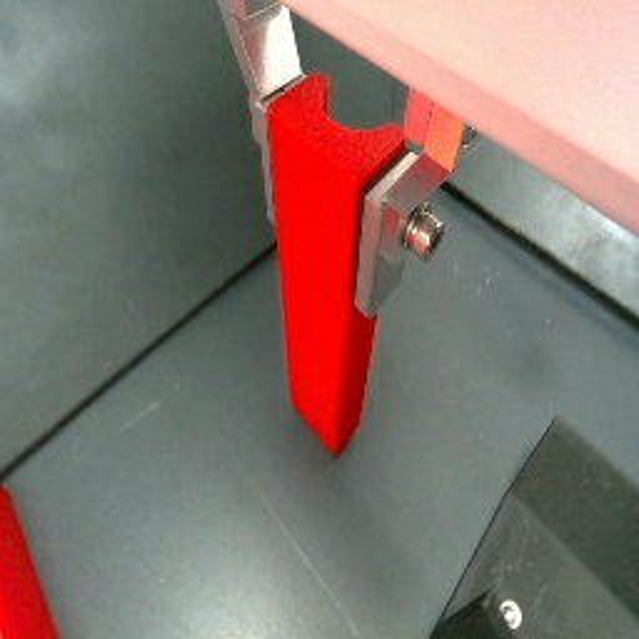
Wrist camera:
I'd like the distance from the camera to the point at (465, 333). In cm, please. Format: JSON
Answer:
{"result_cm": 27.9}
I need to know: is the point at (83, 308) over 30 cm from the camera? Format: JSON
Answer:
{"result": false}
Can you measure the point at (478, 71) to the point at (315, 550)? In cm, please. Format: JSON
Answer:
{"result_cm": 19.5}
